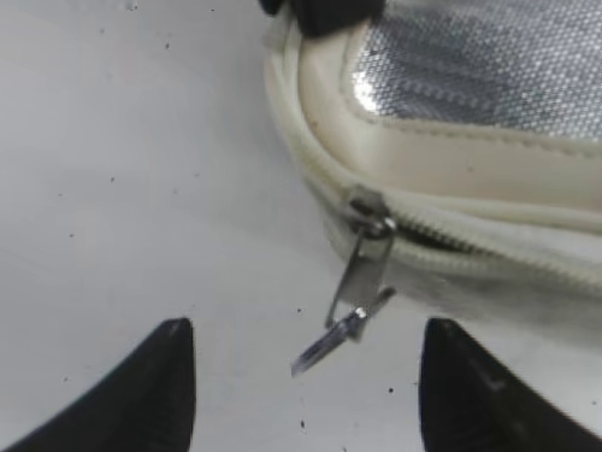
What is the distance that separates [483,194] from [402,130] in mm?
21

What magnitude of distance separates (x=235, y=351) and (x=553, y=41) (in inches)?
6.89

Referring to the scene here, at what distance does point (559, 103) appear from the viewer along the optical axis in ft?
0.36

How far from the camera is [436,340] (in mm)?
107

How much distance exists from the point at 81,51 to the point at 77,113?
34 mm

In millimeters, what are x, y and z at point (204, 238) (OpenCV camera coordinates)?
(-43, 5, 260)

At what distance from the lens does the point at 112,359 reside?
253mm

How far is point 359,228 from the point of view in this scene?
0.11 meters

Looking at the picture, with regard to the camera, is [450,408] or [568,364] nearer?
[450,408]

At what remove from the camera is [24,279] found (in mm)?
268

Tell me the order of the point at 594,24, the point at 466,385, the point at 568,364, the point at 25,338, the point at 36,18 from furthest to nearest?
the point at 36,18 → the point at 25,338 → the point at 568,364 → the point at 594,24 → the point at 466,385

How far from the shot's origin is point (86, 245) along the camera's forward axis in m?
0.27

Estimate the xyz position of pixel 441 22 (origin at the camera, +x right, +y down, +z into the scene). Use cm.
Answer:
(2.9, -4.2, 12.2)

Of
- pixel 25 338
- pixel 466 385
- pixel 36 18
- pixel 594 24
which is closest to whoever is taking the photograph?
pixel 466 385

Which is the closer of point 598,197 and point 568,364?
point 598,197

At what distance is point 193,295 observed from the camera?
0.26 meters

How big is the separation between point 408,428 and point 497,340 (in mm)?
48

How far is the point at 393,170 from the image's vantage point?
0.379 ft

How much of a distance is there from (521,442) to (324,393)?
6.52 inches

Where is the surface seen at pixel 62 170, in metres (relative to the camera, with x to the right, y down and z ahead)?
(-0.113, -0.026, 0.278)

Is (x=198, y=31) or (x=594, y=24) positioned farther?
(x=198, y=31)

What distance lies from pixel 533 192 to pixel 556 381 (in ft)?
0.47

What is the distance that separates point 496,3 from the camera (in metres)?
0.12
